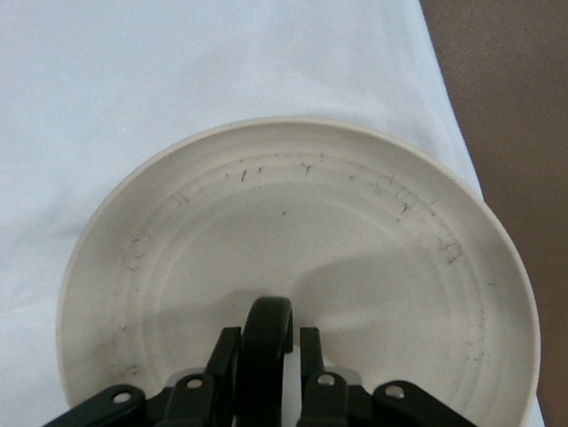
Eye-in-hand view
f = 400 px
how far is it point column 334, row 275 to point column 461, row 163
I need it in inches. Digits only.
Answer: 3.2
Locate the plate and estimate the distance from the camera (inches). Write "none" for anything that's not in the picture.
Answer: column 304, row 212, 7.5 in
